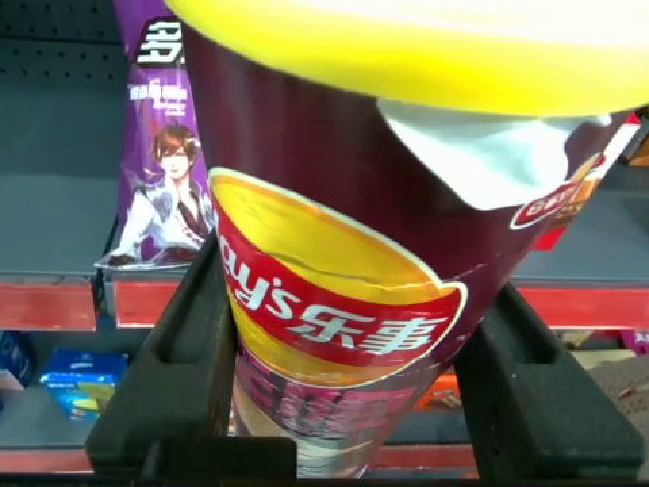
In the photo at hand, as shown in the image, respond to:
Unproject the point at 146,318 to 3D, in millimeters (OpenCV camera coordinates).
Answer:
(-149, 62, 362)

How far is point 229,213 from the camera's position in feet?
0.22

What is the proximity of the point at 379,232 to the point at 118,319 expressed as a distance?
1.177ft

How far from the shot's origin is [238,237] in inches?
2.67

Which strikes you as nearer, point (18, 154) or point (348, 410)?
point (348, 410)

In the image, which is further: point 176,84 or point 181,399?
point 176,84

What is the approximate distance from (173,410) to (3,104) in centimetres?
57.4

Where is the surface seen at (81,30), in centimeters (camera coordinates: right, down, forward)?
(-27.8, -24.4, 49.0)

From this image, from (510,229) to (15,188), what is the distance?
18.78 inches

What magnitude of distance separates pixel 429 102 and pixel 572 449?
58 mm

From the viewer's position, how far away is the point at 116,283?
35.1 centimetres

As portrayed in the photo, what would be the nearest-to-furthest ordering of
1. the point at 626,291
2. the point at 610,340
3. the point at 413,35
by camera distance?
1. the point at 413,35
2. the point at 626,291
3. the point at 610,340

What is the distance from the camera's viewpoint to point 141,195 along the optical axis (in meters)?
0.33

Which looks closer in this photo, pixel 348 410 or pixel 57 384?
pixel 348 410

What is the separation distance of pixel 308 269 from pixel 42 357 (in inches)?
30.68

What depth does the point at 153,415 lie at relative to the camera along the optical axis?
7.0 cm

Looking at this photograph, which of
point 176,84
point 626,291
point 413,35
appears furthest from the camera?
point 626,291

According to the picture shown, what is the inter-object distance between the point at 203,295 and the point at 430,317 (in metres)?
0.05

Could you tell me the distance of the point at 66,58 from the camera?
1.662 feet

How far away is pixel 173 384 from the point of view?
2.97 inches

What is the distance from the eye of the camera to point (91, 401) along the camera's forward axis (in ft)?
1.98

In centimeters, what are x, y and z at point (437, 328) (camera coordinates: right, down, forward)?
(1.9, 1.4, 7.5)

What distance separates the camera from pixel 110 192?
0.42 meters
